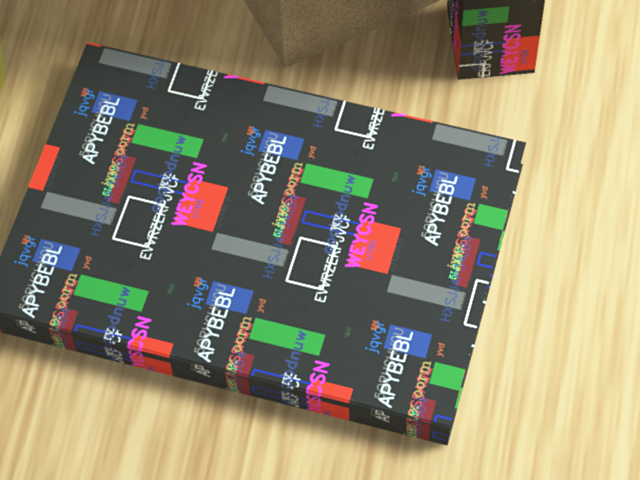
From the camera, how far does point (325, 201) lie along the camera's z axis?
2.957 feet

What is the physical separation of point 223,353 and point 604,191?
206 mm

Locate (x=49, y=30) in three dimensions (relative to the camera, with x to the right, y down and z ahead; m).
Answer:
(-0.139, -0.107, 0.976)

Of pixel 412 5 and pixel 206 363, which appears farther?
pixel 412 5

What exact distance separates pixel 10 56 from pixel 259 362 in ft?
0.737

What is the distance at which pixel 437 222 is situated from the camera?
0.895 m

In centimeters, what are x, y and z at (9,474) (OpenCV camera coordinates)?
(-14.1, 10.6, 86.3)

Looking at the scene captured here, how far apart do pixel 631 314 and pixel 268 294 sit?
0.560ft

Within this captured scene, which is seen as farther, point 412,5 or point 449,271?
point 412,5

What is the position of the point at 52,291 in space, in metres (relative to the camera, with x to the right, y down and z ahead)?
(-0.124, 0.024, 0.882)

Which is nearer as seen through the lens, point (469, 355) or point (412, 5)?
point (469, 355)

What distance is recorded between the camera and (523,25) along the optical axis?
919mm

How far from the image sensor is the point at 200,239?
893mm

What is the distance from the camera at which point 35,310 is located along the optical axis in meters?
0.877

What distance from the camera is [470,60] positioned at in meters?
0.942

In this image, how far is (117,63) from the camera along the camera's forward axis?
0.940 meters

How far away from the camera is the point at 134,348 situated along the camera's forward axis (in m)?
0.868

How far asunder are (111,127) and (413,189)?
15.0 centimetres

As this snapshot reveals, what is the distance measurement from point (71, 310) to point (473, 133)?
21.0 cm

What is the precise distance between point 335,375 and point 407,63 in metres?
0.186

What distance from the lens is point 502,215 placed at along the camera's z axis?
0.896m
